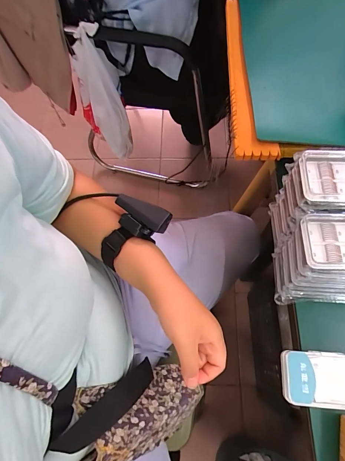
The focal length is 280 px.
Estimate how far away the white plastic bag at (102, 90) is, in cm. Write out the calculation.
Edges: (85, 22), (117, 157)
True size: about 46.7 cm
Size in the image = sqrt((117 - 85)^2 + (157 - 22)^2) = 139 px
Depth = focal length * true size / size in the image = 280 * 46.7 / 139 = 94.1 cm
